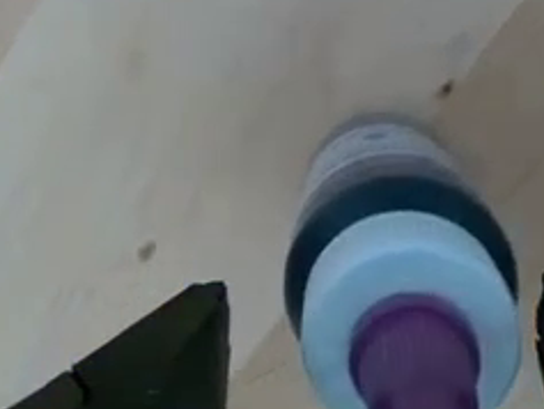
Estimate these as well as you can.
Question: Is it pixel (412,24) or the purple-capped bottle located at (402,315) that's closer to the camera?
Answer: The purple-capped bottle located at (402,315)

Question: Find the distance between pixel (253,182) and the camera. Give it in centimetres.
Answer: About 18.8 cm

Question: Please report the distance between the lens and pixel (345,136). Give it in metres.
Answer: About 0.174 m

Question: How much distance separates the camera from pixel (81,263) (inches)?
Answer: About 7.8 in

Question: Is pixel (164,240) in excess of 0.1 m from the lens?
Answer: Yes

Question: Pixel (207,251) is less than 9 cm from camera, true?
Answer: No

